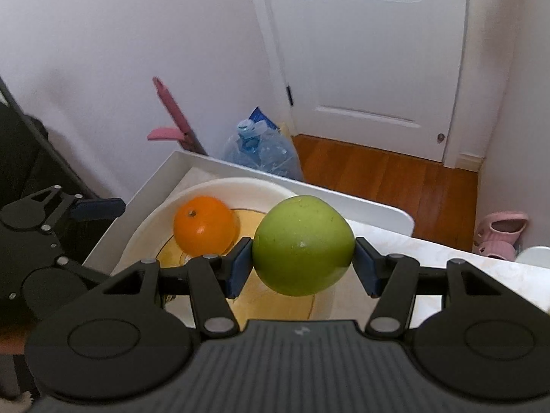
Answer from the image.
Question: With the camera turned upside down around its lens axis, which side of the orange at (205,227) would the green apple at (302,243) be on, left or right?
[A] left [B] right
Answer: [A]

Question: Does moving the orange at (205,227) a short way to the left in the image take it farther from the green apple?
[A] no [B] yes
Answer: [B]

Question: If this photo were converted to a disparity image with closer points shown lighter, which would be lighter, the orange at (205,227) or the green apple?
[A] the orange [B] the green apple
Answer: [B]

